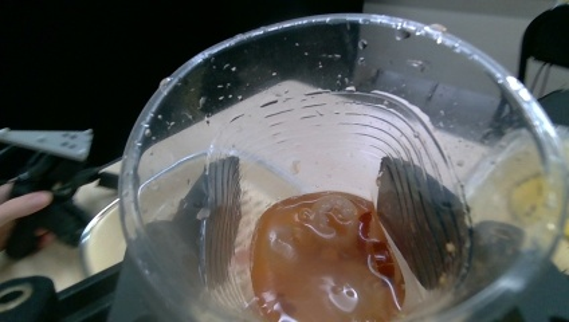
closer to viewer the point at <473, 39> vs the point at <30, 152> = the point at <30, 152>
closer to viewer the point at <553, 16> vs the point at <34, 226> = the point at <34, 226>
the point at <51, 246> depth from viewpoint = 14.6 inches
camera-to-point at <89, 216> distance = 12.8 inches
estimated depth of the point at <32, 243> = 13.5 inches
